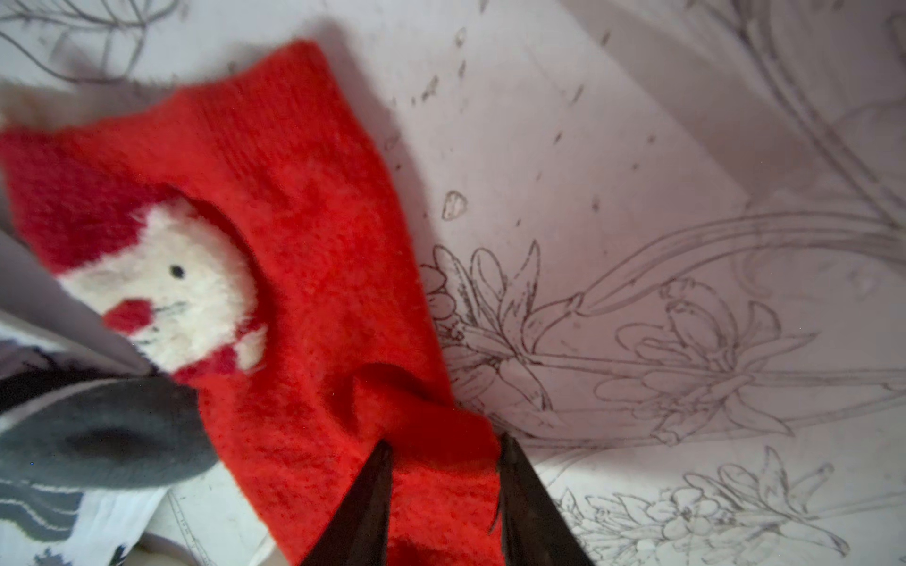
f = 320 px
Query: You're looking through the wrist camera. How would you move to aim straight at the soft red sock at (256, 144)?
Result: 38mm to the left; 82mm up
Query: Tell me the distance between the camera and the soft red sock at (256, 144).
Result: 63mm
